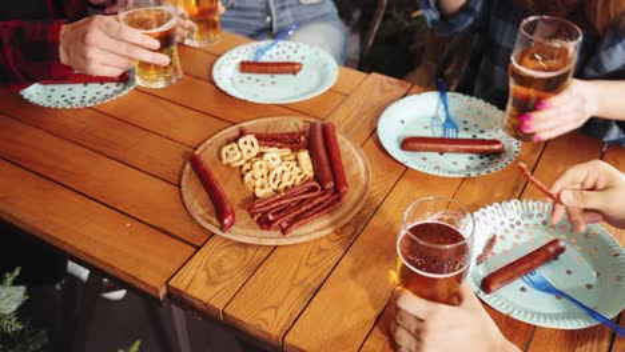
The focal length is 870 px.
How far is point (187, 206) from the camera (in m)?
1.196
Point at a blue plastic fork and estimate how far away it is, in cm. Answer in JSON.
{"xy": [448, 116], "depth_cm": 136.8}
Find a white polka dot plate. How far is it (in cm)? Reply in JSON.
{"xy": [468, 124], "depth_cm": 135.5}
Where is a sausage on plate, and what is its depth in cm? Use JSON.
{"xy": [453, 146], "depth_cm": 128.5}
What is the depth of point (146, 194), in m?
1.223
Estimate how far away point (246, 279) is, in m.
1.112
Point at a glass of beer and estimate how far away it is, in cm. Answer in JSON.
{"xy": [540, 67], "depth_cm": 122.1}
